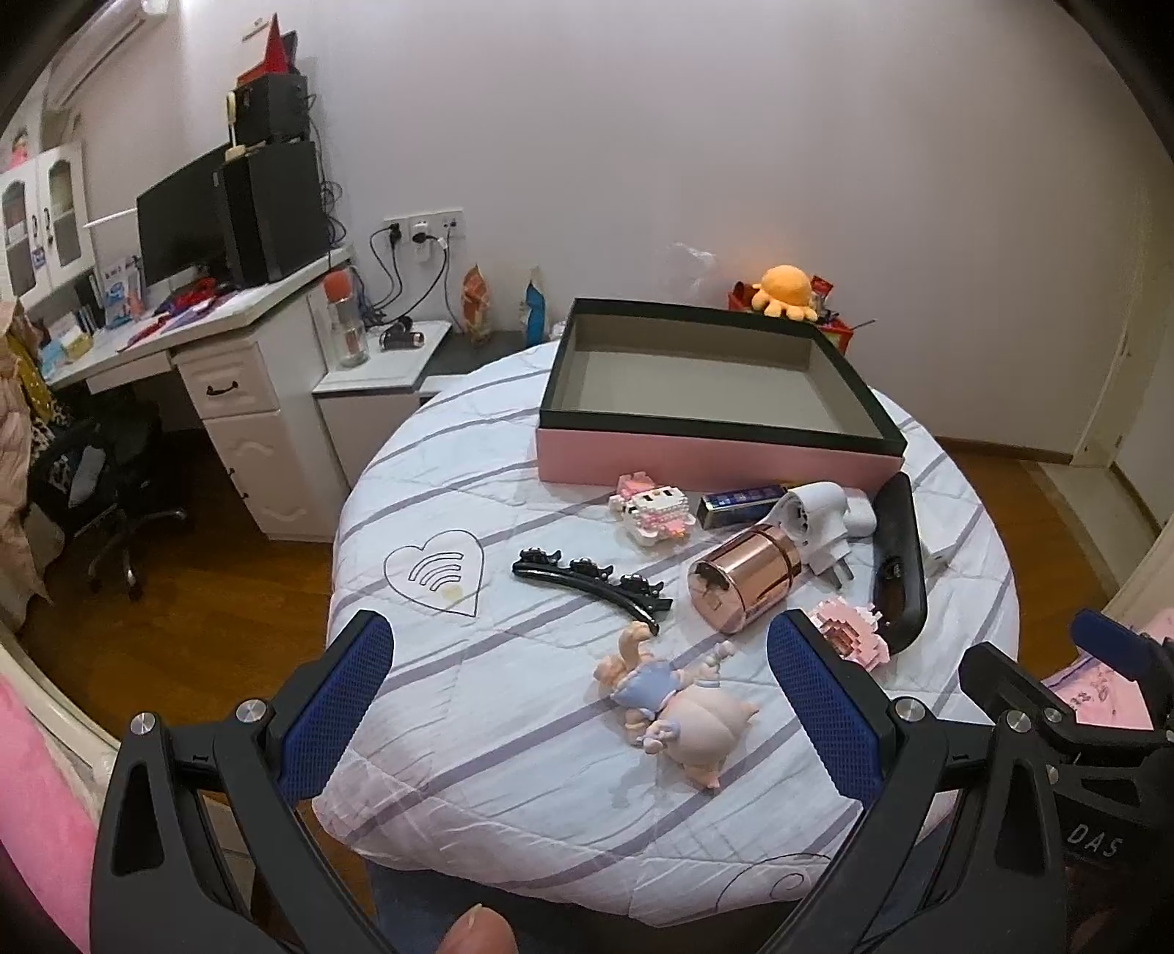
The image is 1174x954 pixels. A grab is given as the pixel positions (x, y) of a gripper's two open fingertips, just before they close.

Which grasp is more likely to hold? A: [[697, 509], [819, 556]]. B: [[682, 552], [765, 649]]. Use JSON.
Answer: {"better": "B", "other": "misses"}

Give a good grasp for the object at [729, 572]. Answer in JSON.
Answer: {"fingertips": [[666, 563], [801, 622]]}

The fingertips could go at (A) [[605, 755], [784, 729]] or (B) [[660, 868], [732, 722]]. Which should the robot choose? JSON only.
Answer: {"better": "A", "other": "finger_hits_object"}

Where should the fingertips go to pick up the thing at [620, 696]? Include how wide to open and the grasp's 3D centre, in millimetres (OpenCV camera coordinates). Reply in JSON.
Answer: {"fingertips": [[621, 779], [705, 647]], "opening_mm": 82, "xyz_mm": [43, 108, 193]}

